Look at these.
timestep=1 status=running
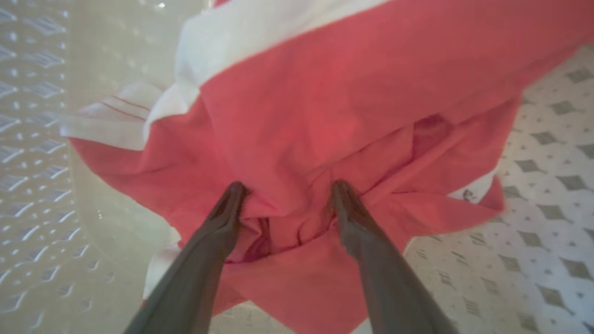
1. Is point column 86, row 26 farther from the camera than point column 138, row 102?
no
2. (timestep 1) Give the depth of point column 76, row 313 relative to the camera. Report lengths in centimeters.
10.8 cm
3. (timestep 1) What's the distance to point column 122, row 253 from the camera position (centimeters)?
12.8 cm
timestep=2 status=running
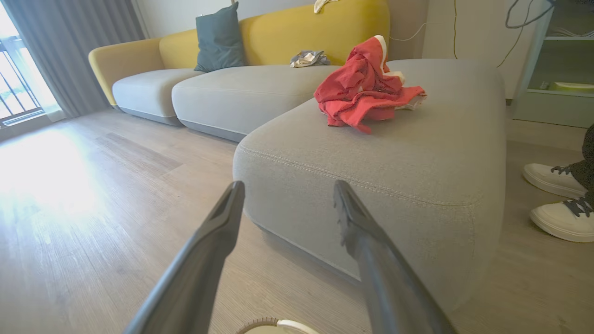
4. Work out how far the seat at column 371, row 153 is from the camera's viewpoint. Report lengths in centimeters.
41.0 cm
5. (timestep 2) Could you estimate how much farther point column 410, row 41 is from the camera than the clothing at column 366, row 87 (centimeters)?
90.2 cm
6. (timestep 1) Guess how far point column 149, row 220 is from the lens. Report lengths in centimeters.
13.5 cm
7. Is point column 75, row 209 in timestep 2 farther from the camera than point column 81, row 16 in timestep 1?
yes
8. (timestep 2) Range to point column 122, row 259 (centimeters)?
70.9 cm
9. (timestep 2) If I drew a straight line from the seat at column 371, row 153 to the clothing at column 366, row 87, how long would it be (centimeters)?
14.3 cm
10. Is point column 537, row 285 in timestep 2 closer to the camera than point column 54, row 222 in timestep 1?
no
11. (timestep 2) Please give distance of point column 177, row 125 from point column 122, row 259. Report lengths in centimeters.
117.9 cm
